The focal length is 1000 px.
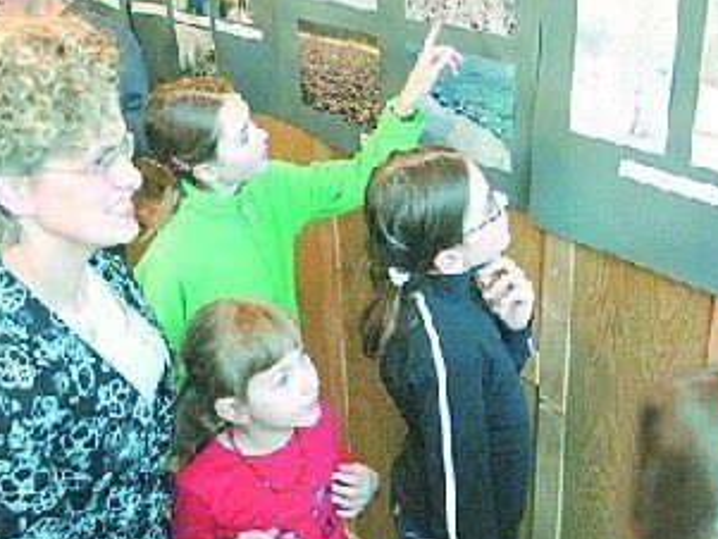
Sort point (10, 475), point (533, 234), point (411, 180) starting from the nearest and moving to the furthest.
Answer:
point (10, 475) → point (411, 180) → point (533, 234)

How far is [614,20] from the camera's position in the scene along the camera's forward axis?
1.56 meters

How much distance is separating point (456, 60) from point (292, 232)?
0.52m

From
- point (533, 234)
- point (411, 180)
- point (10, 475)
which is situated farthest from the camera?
point (533, 234)

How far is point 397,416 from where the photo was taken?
2.50 metres

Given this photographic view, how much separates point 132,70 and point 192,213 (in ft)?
3.24

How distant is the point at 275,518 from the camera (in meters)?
1.71

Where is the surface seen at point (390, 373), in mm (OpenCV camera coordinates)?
(51, 174, 1669)

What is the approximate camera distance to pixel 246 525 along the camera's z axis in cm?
169

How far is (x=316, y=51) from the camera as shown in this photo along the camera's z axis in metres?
2.30

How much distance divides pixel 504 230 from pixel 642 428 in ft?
1.90

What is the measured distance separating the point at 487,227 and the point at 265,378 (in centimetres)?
43

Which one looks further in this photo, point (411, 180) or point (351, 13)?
point (351, 13)

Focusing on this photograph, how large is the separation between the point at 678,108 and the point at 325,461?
0.83 metres

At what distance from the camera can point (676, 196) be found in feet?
5.09

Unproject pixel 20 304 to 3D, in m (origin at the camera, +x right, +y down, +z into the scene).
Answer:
(-0.44, 0.04, 1.27)

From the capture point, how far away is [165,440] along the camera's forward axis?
4.90ft

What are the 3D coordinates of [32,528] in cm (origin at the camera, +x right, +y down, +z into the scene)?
(-43, 34, 130)

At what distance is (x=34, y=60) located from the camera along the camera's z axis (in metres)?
1.27

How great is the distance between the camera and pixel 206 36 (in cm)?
272

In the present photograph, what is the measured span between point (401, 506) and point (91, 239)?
0.83 m

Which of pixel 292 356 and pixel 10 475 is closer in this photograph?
pixel 10 475

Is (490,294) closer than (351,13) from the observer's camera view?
Yes
